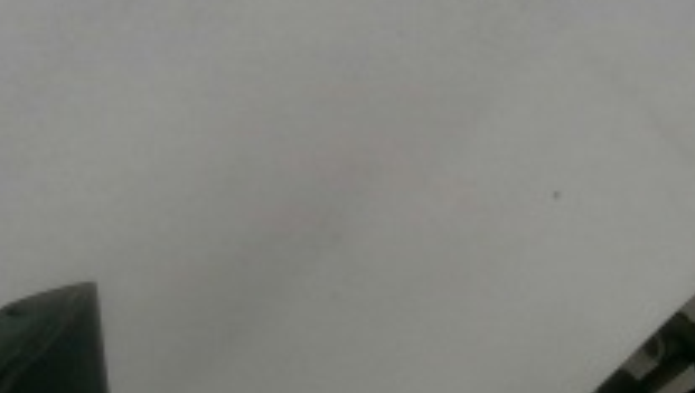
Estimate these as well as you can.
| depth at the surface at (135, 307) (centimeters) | 19.9 |
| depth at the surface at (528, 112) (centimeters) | 21.2 |
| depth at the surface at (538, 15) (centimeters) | 21.1 |
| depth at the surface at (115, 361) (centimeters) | 19.9 |
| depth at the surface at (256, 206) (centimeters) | 20.2 |
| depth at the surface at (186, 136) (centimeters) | 19.9 |
